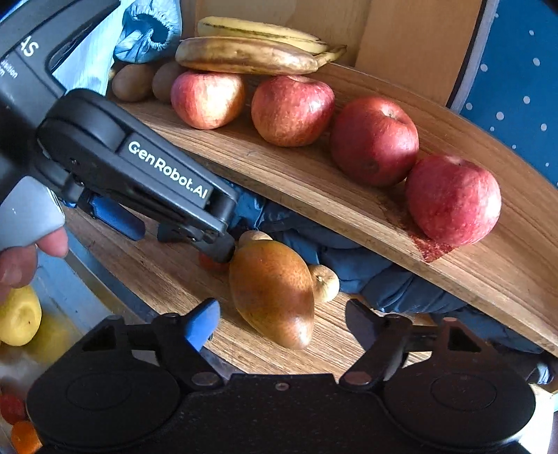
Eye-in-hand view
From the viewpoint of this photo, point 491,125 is 15.4 centimetres away.
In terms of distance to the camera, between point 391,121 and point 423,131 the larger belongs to point 423,131.
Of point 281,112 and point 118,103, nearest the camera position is point 281,112.
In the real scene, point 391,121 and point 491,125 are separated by 11.0 centimetres, point to point.
